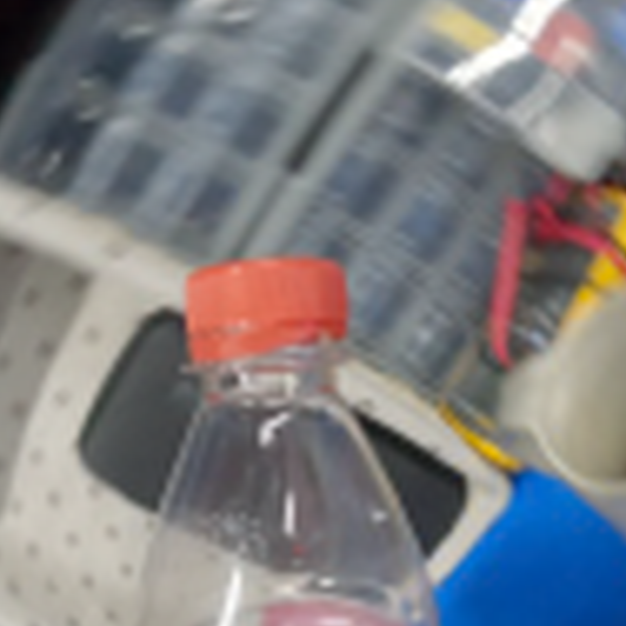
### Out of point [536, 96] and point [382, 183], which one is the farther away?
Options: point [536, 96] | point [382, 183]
point [382, 183]

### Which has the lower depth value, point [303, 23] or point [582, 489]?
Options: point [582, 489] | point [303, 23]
point [582, 489]

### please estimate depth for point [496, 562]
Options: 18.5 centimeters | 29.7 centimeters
29.7 centimeters

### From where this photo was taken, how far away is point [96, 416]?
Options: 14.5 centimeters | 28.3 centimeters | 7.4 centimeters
28.3 centimeters

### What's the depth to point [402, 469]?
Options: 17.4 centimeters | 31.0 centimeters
31.0 centimeters

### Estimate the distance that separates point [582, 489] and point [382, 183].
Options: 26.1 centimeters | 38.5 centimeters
26.1 centimeters

